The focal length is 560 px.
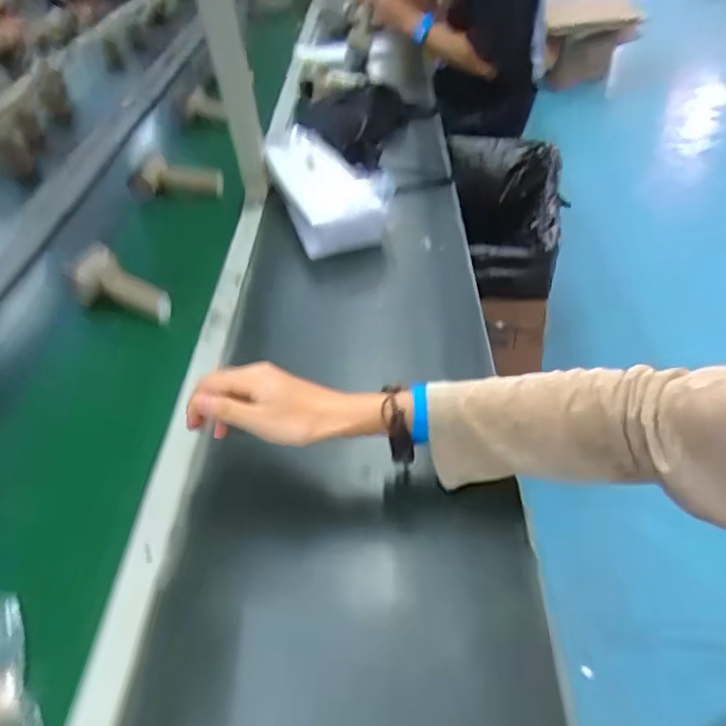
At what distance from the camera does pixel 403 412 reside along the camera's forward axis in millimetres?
440

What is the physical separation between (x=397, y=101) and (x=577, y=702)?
938 mm

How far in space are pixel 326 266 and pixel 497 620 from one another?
471 millimetres

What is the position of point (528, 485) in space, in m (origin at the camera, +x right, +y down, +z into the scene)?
(0.141, 0.105, 0.478)

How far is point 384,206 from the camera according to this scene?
0.797 m

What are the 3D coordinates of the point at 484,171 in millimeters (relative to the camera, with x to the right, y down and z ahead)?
(291, -457, 1340)

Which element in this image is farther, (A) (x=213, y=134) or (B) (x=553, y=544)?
(A) (x=213, y=134)

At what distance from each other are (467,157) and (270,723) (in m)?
1.316

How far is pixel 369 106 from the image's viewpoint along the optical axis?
995mm

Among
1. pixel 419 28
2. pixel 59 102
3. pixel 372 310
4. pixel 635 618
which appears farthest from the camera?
pixel 419 28

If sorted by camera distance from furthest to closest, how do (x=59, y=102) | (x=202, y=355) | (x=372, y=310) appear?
(x=59, y=102) > (x=372, y=310) > (x=202, y=355)

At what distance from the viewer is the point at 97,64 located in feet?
4.903

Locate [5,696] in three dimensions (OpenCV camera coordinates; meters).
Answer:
(-0.240, 0.224, 0.378)

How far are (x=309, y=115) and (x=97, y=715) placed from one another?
0.948 metres

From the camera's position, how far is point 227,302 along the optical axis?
27.63 inches

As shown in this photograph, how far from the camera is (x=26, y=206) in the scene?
100.4 cm

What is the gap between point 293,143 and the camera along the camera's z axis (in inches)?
31.90

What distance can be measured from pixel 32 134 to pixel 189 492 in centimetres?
90.8

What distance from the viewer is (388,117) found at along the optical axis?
3.320 feet

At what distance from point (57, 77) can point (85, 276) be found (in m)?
0.708

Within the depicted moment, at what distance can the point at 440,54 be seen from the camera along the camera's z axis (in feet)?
4.016

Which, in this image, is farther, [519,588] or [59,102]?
[59,102]

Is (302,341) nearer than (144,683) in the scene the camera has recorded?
No
